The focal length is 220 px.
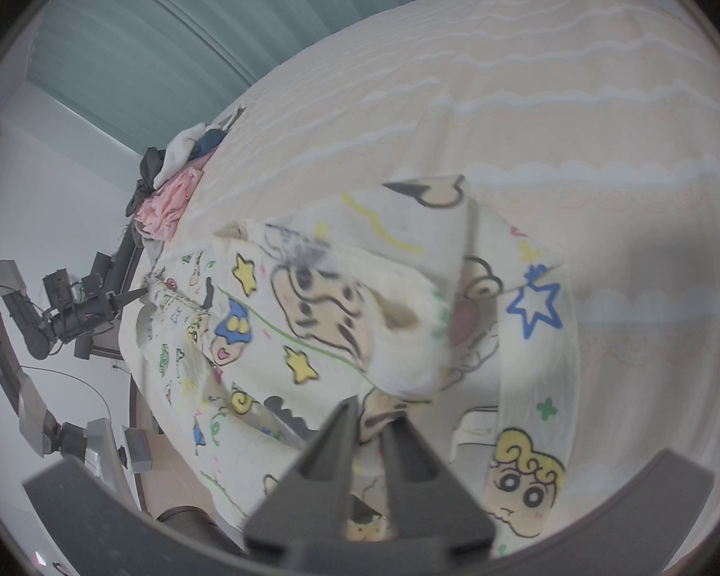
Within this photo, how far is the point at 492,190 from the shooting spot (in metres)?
0.10

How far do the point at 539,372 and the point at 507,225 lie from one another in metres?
0.07

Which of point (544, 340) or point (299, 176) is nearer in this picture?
point (544, 340)

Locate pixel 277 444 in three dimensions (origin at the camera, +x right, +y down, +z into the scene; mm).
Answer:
(-46, 86, 98)

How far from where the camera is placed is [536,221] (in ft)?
0.28

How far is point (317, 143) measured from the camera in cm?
20.2

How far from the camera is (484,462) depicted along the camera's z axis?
2.65 inches

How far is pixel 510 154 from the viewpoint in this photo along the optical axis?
0.10 m

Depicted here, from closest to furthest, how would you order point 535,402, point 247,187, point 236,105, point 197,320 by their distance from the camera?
1. point 535,402
2. point 197,320
3. point 247,187
4. point 236,105

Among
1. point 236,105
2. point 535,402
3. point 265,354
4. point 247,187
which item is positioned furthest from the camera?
point 236,105

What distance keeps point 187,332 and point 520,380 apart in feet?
0.81

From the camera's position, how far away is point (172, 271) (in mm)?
285

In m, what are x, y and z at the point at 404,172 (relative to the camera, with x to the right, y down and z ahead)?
(0.030, -0.077, 0.132)

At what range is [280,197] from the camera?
20.0 cm

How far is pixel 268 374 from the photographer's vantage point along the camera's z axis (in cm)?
10.9

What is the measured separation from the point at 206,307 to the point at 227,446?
0.450 ft

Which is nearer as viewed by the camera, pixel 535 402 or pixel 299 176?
pixel 535 402

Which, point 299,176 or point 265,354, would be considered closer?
point 265,354

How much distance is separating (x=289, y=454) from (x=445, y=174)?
0.603ft

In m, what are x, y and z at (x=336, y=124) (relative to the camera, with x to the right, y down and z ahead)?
(-0.027, -0.179, 0.200)

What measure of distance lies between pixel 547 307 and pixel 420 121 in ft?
0.52

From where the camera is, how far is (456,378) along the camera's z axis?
3.37 inches
